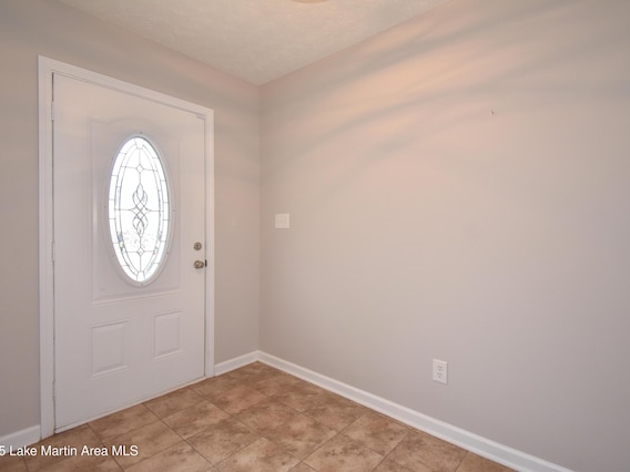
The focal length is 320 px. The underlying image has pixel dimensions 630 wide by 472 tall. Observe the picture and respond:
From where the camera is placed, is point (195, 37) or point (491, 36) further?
point (195, 37)

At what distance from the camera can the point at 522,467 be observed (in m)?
1.61

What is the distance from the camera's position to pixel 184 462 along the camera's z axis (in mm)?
1693

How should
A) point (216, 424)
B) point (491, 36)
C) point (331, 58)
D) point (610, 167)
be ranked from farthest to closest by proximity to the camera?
point (331, 58) > point (216, 424) > point (491, 36) > point (610, 167)

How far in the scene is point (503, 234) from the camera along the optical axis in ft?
5.54

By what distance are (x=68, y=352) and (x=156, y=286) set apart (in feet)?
2.06

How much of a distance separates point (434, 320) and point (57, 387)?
2.32 metres

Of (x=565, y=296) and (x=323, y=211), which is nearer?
(x=565, y=296)

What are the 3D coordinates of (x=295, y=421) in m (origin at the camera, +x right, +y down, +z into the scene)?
(-0.12, 1.21, 2.06)

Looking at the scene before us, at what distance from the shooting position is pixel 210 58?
2.53 meters

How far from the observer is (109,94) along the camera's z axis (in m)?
2.13

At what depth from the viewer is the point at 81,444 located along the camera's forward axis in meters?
1.83

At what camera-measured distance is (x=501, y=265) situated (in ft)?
5.56

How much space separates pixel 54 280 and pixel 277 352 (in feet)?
5.76

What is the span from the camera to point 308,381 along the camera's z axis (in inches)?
103

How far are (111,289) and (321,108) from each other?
2.03 meters

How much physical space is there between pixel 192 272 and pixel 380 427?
1778 millimetres

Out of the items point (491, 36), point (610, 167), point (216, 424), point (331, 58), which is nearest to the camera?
point (610, 167)

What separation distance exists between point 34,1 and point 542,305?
10.7 ft

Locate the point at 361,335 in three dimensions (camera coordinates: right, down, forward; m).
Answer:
(0.34, 0.73, 2.32)

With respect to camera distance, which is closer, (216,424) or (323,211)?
(216,424)

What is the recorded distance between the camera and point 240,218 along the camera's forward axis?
291cm

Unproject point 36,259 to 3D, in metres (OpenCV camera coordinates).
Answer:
(-1.62, 0.14, 1.87)
